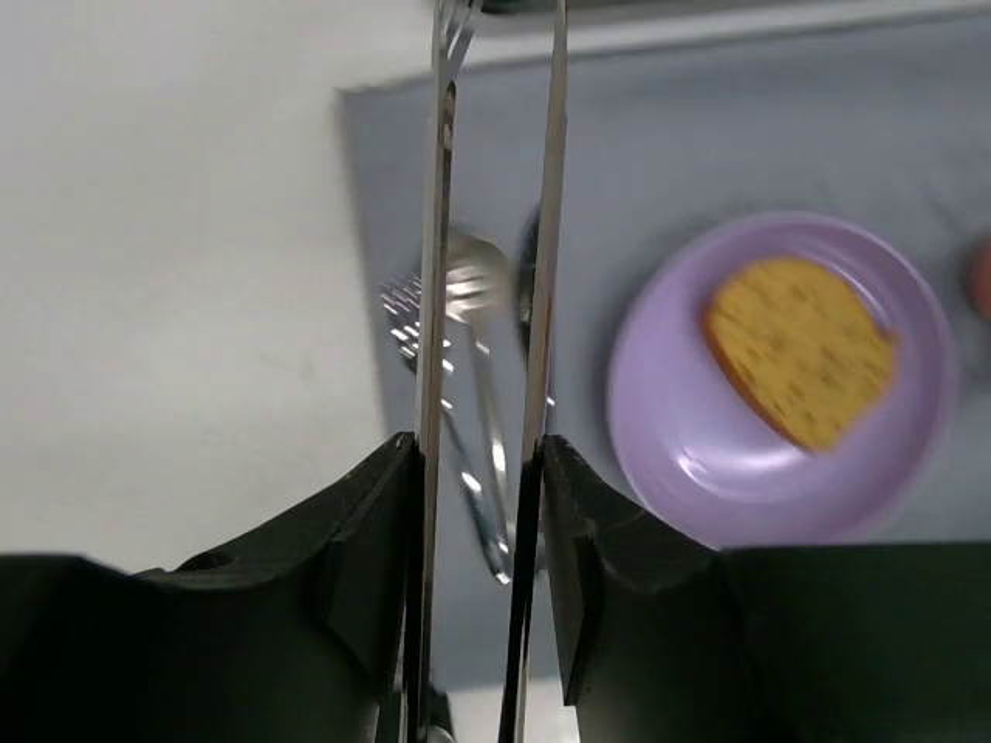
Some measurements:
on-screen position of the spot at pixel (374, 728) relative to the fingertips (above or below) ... Below.
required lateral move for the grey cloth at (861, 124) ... Right.
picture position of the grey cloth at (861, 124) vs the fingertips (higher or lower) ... Higher.
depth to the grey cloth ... 0.34 m.
